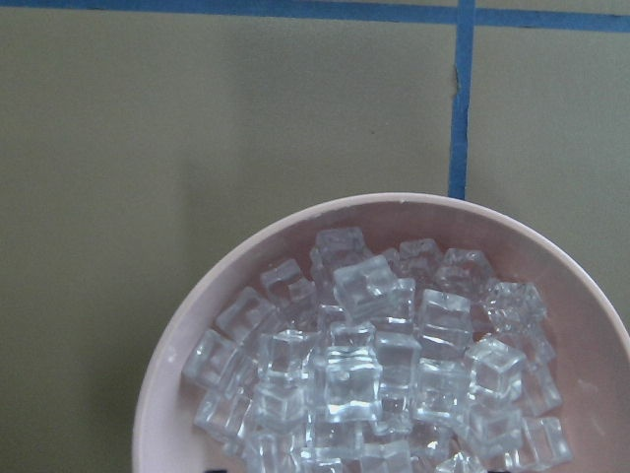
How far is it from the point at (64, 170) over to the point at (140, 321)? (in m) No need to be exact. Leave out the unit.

0.10

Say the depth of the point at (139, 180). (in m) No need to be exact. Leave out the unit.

0.27

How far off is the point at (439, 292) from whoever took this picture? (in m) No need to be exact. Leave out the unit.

0.22

